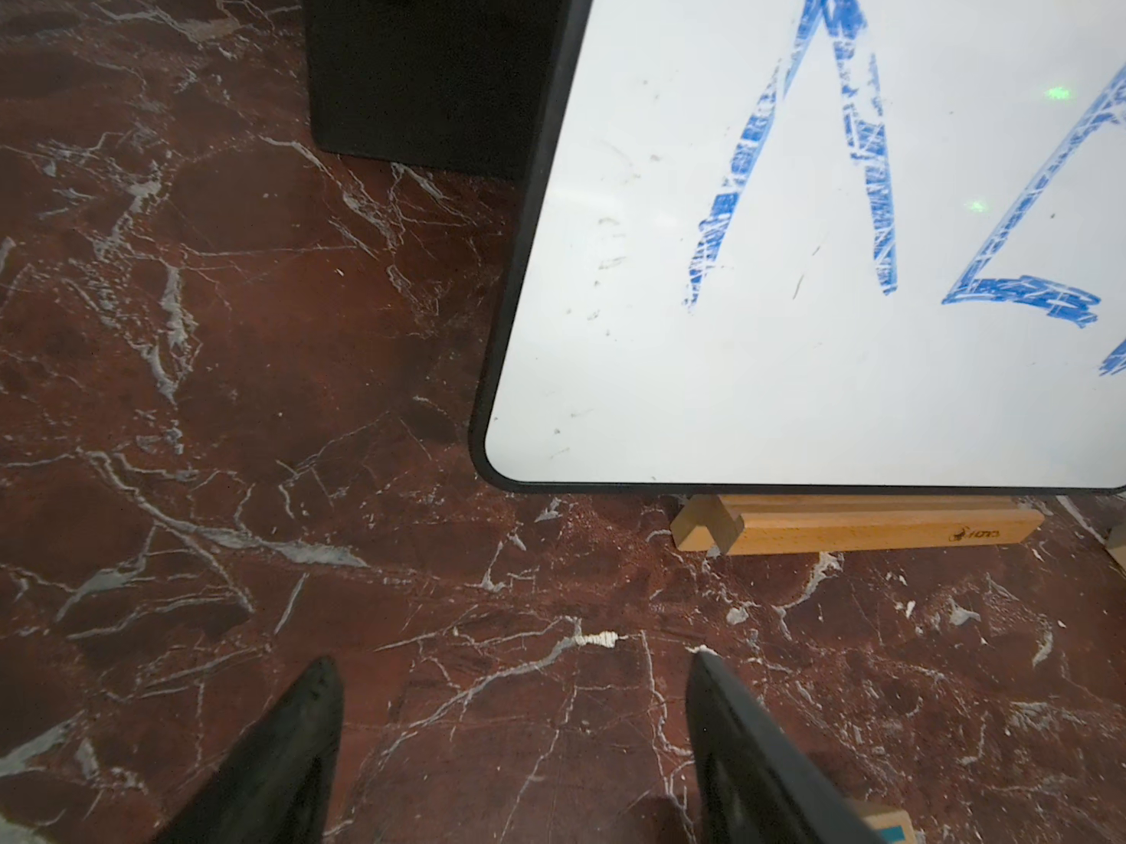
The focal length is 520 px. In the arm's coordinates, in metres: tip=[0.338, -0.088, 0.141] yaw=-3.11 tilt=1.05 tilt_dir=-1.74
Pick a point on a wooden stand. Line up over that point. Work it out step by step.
Wooden stand: pixel (730, 523)
Going straight down, the gripper lands at: (402, 696)
Offset right in the image ≈ 0.120 m
Offset up in the image ≈ 0.058 m
Image right, in the arm's axes = (cos(yaw), sin(yaw)) = (cos(-3.11), sin(-3.11)) = (-1.000, -0.032)
Image up, in the arm's axes = (-sin(yaw), cos(yaw)) = (0.032, -1.000)
Move = offset right · image right + offset up · image up = 0.120 · (-1.000, -0.032) + 0.058 · (0.032, -1.000) = (-0.118, -0.062) m
Target = tip + move = (0.338, -0.088) + (-0.118, -0.062) = (0.220, -0.150) m
Distance to move = √((-0.118)² + (-0.062)²) = 0.133 m
Lined up before moving (within 0.02 m)? 0.133 ≥ 0.02, so no
